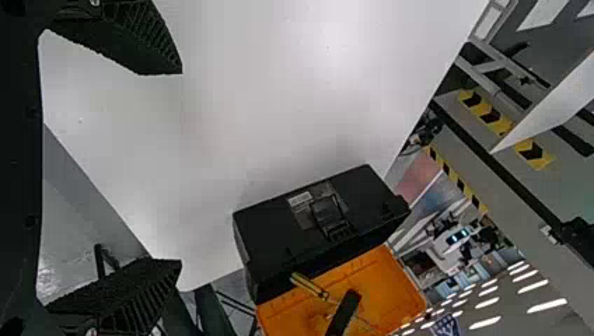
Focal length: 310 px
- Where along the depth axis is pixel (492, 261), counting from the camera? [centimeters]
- 786.4 cm
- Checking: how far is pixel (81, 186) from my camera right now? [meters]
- 1.375 m
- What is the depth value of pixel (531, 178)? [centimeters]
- 214.7 cm
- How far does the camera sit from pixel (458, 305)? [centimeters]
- 746.3 cm
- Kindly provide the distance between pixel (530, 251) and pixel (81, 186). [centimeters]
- 290.6 cm
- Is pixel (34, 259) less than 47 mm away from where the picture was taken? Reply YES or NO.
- NO
